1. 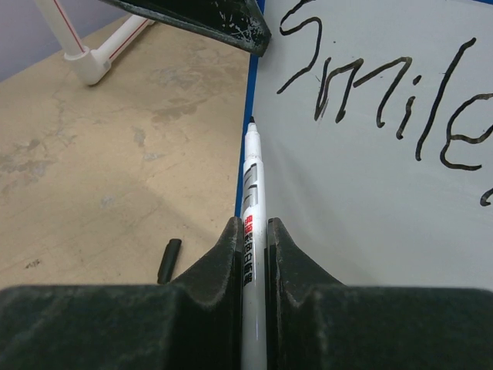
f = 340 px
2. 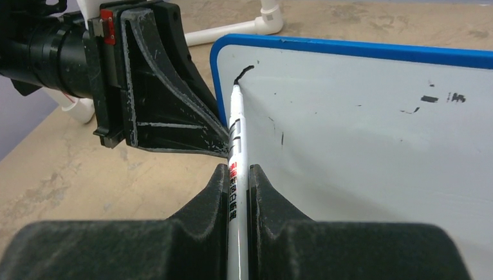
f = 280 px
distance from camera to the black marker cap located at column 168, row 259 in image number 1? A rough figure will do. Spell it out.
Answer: two hundred ninety-nine millimetres
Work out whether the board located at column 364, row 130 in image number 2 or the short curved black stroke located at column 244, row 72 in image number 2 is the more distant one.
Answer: the short curved black stroke
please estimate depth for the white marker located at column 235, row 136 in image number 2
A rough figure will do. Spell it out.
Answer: one hundred fifty-three millimetres
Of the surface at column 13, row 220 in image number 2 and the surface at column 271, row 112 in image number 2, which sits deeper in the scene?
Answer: the surface at column 13, row 220 in image number 2
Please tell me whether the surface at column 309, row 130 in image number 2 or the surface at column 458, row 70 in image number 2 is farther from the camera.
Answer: the surface at column 309, row 130 in image number 2
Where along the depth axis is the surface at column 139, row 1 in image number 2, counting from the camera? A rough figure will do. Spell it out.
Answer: one hundred ninety millimetres
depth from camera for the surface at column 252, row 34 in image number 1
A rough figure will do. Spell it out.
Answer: one hundred sixty-six millimetres
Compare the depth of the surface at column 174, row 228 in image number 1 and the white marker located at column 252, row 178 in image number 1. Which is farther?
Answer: the surface at column 174, row 228 in image number 1
